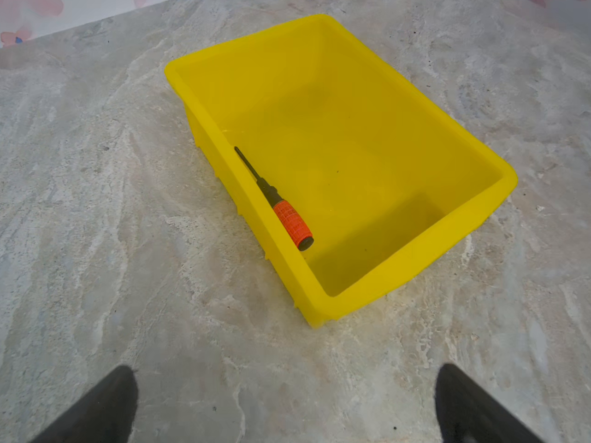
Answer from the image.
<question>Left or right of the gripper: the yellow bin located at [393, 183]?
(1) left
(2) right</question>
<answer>2</answer>
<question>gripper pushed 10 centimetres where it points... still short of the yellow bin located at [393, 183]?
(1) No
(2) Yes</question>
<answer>2</answer>
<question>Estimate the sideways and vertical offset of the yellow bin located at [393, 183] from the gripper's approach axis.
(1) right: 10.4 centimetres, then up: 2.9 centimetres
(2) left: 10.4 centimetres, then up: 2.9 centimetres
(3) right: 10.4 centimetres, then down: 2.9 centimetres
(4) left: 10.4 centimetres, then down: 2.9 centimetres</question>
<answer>3</answer>
